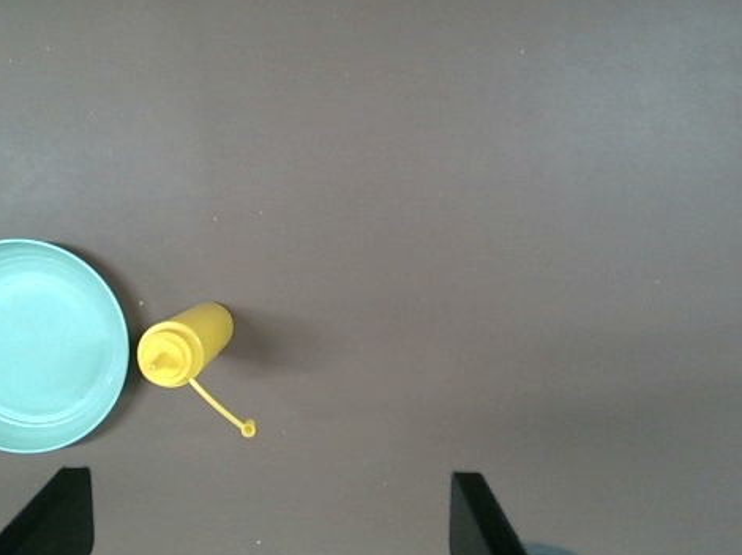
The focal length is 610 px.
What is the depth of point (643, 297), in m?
0.559
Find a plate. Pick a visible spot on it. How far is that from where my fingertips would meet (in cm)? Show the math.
Where the fingertips would meet: at (276, 484), depth ≈ 16.4 cm
Plate: at (22, 339), depth ≈ 57.3 cm
Ahead = object depth - fingertip depth = 57.3 - 16.4 = 40.9 cm
Right of the fingertips ≈ -26.6 cm
Down from the fingertips ≈ 1.3 cm
Straight-line distance = √(ahead² + right² + down²) = √(40.9² + (-26.6)² + 1.3²) = 48.8 cm
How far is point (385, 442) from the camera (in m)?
0.574
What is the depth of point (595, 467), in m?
0.571
